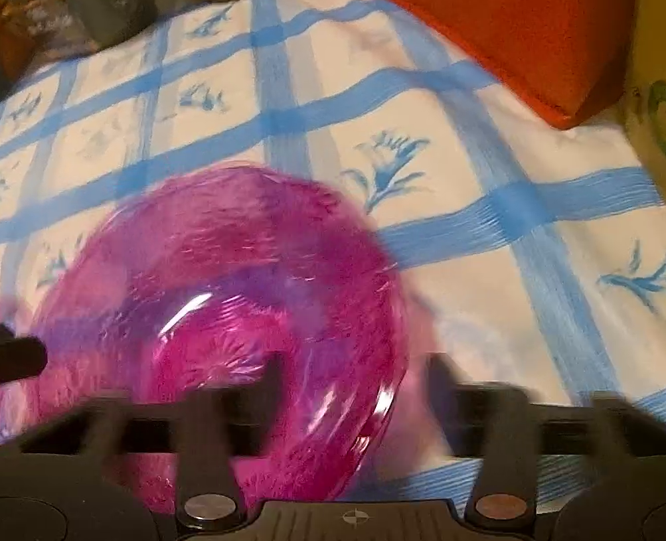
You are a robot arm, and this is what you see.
Q1. Which object lies further away from the lens, point (277, 17) or point (588, 231)?
A1. point (277, 17)

Q2. Depth check: which is nearer the camera, point (661, 141) or point (215, 63)?
A2. Point (661, 141) is nearer.

Q3. Checking: how far is point (603, 222) from my camera right now, in m?
A3. That's 0.220 metres.

Q4. What is the depth value of point (307, 199), in m?
A4. Depth: 0.212 metres.

Q5. How far away does point (64, 462) sit from the point where this was shot, in m?
A5. Approximately 0.064 metres.

